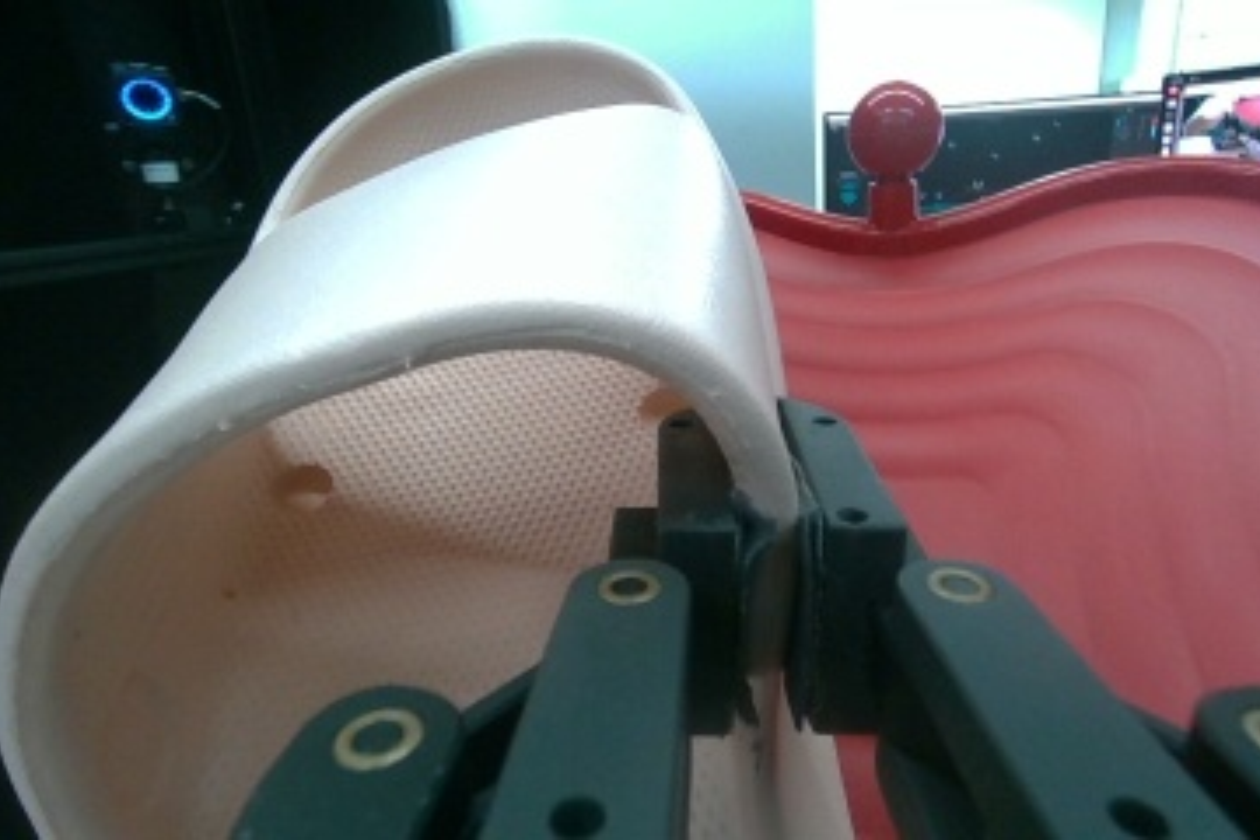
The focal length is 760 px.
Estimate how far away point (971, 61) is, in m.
2.951
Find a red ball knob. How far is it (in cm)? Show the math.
Pixel: (894, 131)
Endpoints: (896, 82), (896, 229)
Size in the image = 229 - 82 = 147 px
Actual size ≈ 4.6 cm
Depth = focal length * actual size / size in the image = 760 * 4.6 / 147 = 23.8 cm
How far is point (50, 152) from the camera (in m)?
0.928
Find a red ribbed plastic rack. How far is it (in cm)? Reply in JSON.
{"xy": [1170, 460], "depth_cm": 18.6}
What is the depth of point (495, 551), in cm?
15.3
